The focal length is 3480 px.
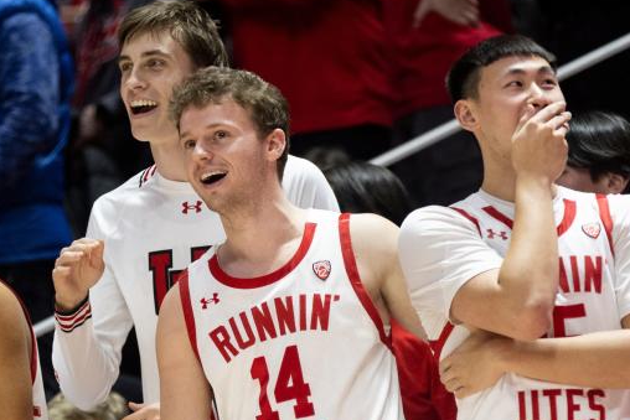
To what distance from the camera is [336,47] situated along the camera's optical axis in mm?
14445

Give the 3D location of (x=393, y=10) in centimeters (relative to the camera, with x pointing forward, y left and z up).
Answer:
(1448, -33, 83)

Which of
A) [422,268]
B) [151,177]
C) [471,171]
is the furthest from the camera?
[471,171]

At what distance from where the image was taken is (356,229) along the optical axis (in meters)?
8.71

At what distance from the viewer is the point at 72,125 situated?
16517mm

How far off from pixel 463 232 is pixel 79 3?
1019cm

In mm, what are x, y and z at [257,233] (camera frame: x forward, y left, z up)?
(8694, 144, -59)

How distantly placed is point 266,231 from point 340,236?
187 mm

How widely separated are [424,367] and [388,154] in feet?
8.43

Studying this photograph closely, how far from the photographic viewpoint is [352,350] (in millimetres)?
8440

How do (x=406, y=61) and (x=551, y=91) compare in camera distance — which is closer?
(x=551, y=91)

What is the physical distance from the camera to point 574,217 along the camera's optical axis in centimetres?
854

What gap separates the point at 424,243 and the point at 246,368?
554 mm

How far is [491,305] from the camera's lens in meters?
7.99

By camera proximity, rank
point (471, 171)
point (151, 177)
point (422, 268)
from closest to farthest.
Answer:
1. point (422, 268)
2. point (151, 177)
3. point (471, 171)

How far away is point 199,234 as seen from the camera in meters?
9.65

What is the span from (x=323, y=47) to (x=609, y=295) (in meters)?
6.18

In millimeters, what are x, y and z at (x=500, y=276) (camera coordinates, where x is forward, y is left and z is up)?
(7967, -424, -153)

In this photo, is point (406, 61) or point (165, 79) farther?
point (406, 61)

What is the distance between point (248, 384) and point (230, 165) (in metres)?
0.55

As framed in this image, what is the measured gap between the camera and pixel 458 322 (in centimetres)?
833

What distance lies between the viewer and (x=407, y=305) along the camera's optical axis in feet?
28.2

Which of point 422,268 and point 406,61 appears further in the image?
point 406,61
